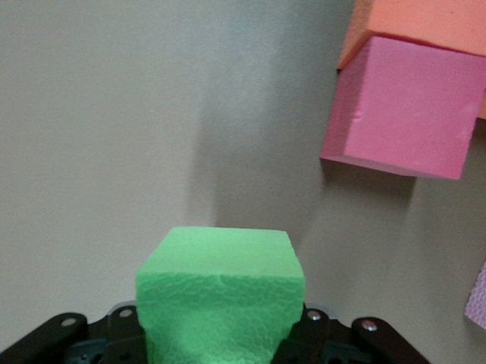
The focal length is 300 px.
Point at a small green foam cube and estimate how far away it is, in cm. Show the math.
Location: (220, 290)
Edge pixels: (137, 295), (303, 295)
Size in the image = 303 - 137 = 166 px
Physical size ~ 5.7 cm
Depth = focal length * physical size / size in the image = 300 * 5.7 / 166 = 10.3 cm
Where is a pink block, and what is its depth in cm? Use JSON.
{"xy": [407, 100], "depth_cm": 14.4}
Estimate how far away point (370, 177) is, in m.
0.204
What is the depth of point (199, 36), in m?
0.204
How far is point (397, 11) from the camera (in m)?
0.142
